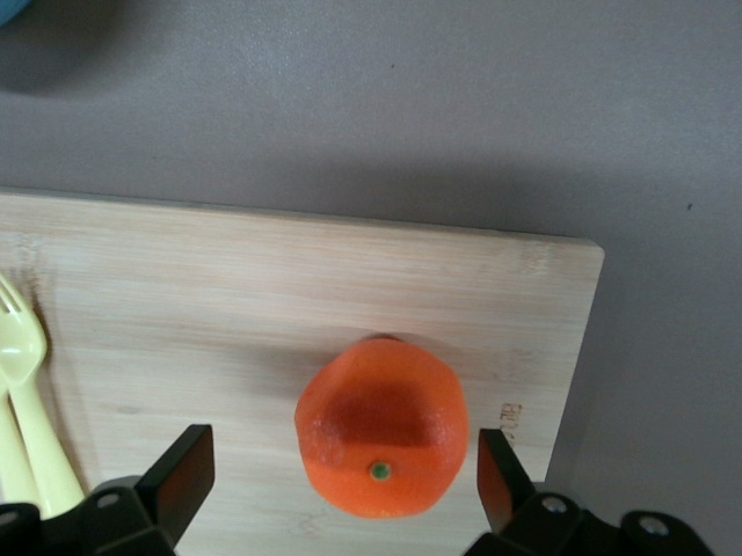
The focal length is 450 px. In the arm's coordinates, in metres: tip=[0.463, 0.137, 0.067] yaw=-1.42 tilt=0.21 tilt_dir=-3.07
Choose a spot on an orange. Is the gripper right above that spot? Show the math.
Orange: at (382, 428)
Where the gripper would land: (347, 439)
Gap right in the picture ≈ 0.013 m
Gap up in the picture ≈ 0.003 m
Picture right, in the arm's axes = (cos(yaw), sin(yaw)) = (cos(-1.42), sin(-1.42)) = (0.150, -0.989)
Picture up, in the arm's axes = (-sin(yaw), cos(yaw)) = (0.989, 0.150)
Move = gap right × picture right + gap up × picture up = 0.013 × (0.150, -0.989) + 0.003 × (0.989, 0.150) = (0.005, -0.012) m
Goal = tip + move = (0.463, 0.137) + (0.005, -0.012) = (0.468, 0.125) m
Distance to move = √(0.005² + (-0.012)²) = 0.013 m
Lined up (within 0.02 m)? 0.013 < 0.02, so yes
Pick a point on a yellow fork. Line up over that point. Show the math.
Yellow fork: at (23, 349)
Where the gripper would land: (347, 439)
Gap right in the picture ≈ -0.158 m
Gap up in the picture ≈ 0.018 m
Picture right, in the arm's axes = (cos(yaw), sin(yaw)) = (cos(-1.42), sin(-1.42)) = (0.150, -0.989)
Picture up, in the arm's axes = (-sin(yaw), cos(yaw)) = (0.989, 0.150)
Move = gap right × picture right + gap up × picture up = -0.158 × (0.150, -0.989) + 0.018 × (0.989, 0.150) = (-0.006, 0.159) m
Goal = tip + move = (0.463, 0.137) + (-0.006, 0.159) = (0.457, 0.296) m
Distance to move = √((-0.006)² + 0.159²) = 0.159 m
Lined up before the move (within 0.02 m)? 0.159 ≥ 0.02, so no
